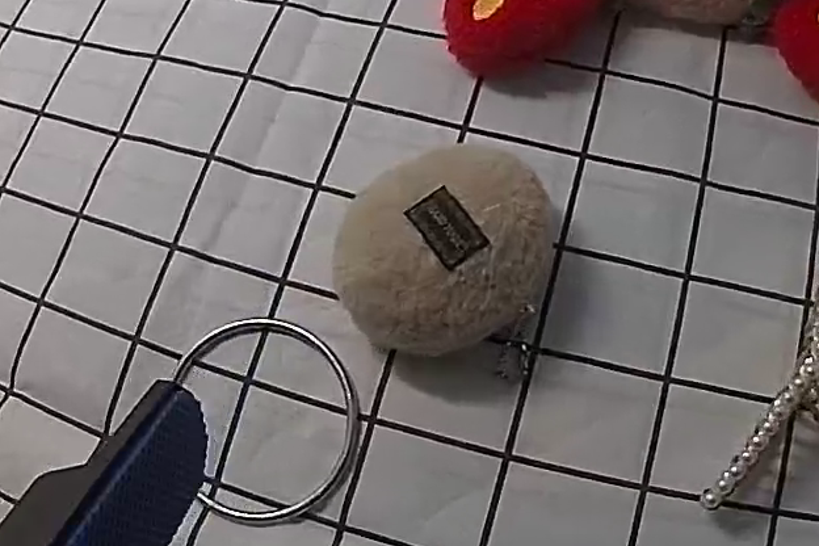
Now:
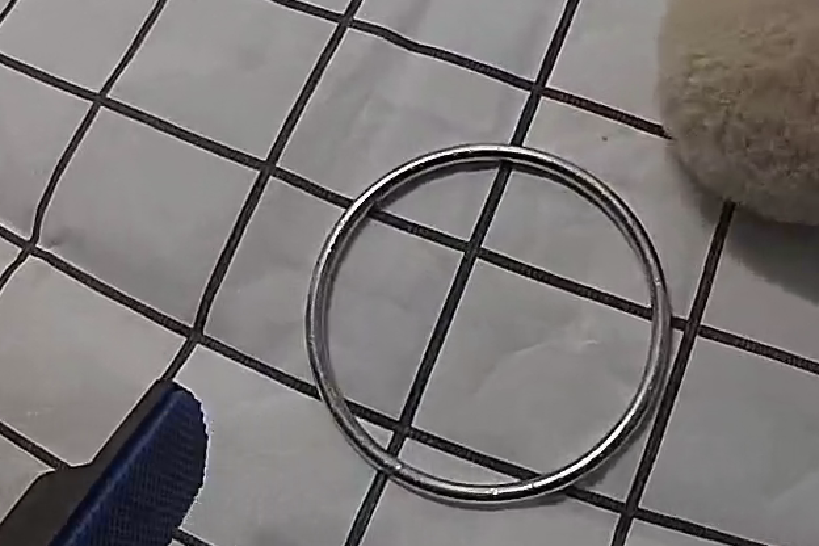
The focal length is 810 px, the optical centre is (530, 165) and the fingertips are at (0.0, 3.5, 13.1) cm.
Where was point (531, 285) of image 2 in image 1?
[280, 399]
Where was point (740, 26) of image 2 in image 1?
[362, 247]
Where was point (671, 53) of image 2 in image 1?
[334, 263]
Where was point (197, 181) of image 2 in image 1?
[99, 349]
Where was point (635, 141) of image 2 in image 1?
[339, 309]
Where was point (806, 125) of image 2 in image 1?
[395, 305]
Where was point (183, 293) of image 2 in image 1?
[96, 413]
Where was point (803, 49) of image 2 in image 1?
[390, 261]
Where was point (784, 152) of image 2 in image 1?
[388, 321]
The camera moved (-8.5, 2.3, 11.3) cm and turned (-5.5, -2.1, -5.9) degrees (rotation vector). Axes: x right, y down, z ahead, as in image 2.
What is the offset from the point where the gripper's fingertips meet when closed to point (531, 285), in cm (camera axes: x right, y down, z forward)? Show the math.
Match in image 1: (280, 399)
Lens distortion: too large to triangulate
Estimated depth: about 16.3 cm
Right of the camera = (x - centre x) * depth / focal length = (531 - 530) * 16.3 / 810 = 0.0 cm
Down from the camera = (y - centre y) * depth / focal length = (285 - 165) * 16.3 / 810 = 2.4 cm
From the fingertips = (right, down, depth) - fingertips = (0.0, 2.4, 16.3) - (0.0, 3.5, 13.1) = (0.0, -1.1, 3.2) cm
Between the fingers? no
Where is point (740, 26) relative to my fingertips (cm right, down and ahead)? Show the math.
Match in image 1: (362, 247)
Lens distortion: small
Corrected for the turn = (362, 247) rotated by (5.5, 2.1, 5.9) degrees = (390, 153)
Disparity in x = 390 - 740 = -350 px
Pixels from centre = 390 - 530 = -140 px
Depth = (focal length * move right - pixels from centre * move ahead) / disparity = (810 * (-8.5) - (-140) * 11.3) / (-350) = (-6885 - (-1582)) / (-350) = -5303 / (-350) = 15.2 cm
Right of the camera: about 4.1 cm
Down from the camera: about -2.7 cm
From the fingertips = (right, down, depth) - fingertips = (4.1, -2.7, 15.2) - (0.0, 3.5, 13.1) = (4.1, -6.2, 2.1) cm
Between the fingers? no
